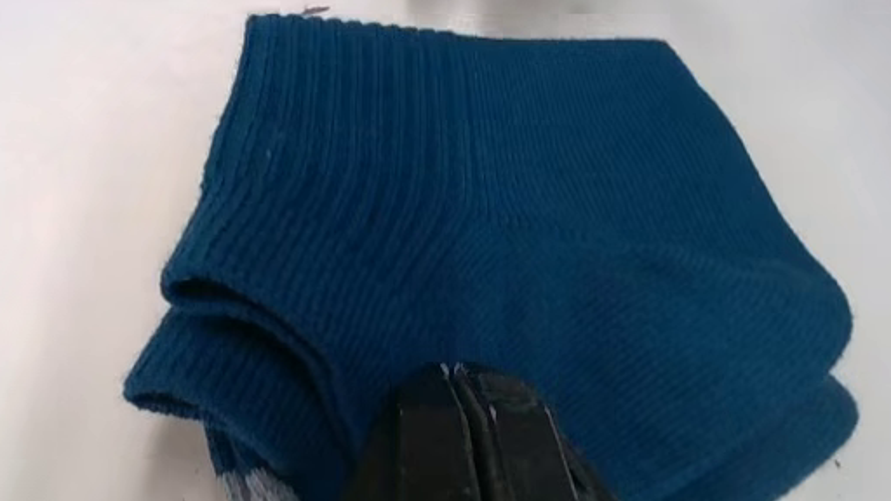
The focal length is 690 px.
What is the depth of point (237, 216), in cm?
9.5
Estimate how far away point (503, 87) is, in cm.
12.7
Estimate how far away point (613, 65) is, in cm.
13.3
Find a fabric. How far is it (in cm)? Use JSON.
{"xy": [549, 214], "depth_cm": 11.2}
